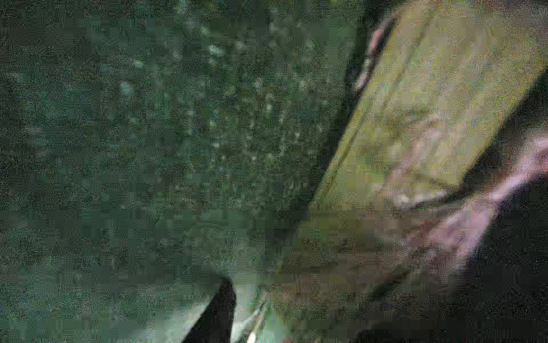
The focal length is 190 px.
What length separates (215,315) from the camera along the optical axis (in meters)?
0.071

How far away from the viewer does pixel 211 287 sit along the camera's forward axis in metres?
0.083

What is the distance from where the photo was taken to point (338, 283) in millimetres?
87

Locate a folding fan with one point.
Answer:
(430, 103)

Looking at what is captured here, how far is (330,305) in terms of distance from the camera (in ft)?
0.293

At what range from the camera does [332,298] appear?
88 mm
